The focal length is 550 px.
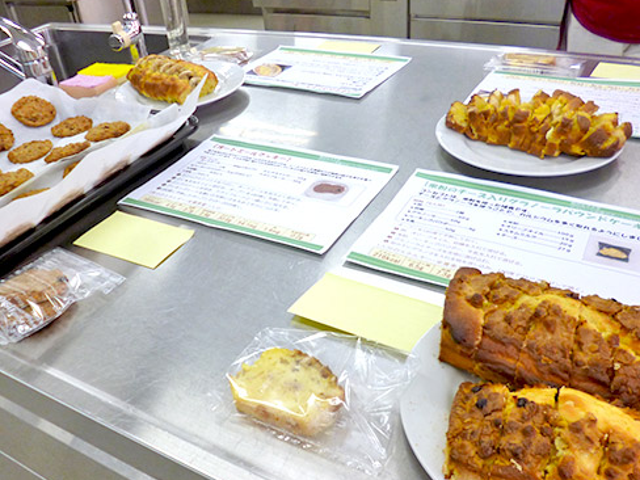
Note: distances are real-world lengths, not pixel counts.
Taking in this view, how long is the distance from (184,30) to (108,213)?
0.84m

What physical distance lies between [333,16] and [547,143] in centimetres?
268

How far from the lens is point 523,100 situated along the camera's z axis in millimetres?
1201

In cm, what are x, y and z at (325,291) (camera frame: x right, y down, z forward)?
(1, 7, 75)

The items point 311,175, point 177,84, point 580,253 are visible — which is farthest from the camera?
point 177,84

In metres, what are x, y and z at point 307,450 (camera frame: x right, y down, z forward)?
(-0.01, 0.22, 0.57)

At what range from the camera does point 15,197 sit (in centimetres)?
96

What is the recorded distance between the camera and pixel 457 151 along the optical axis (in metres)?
1.03

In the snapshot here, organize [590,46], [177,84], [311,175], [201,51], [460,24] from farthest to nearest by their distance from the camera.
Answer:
[460,24] > [590,46] > [201,51] > [177,84] > [311,175]

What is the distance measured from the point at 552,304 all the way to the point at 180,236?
22.7 inches

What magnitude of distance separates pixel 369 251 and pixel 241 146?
1.50 feet

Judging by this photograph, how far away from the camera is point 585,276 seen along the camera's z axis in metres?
0.75

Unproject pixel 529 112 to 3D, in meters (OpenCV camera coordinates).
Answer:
(0.38, -0.23, 1.02)

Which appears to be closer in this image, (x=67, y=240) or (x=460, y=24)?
(x=67, y=240)

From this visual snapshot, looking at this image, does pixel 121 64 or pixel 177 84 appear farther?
pixel 121 64

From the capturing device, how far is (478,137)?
1.06m

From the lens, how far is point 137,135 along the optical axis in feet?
3.29

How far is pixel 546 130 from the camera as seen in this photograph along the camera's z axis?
999mm

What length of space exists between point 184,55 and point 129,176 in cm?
68

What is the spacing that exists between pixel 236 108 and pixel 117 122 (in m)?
0.30

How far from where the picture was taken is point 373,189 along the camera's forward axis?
97 cm

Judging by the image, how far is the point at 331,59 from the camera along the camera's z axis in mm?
1532

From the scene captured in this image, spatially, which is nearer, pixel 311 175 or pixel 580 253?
pixel 580 253
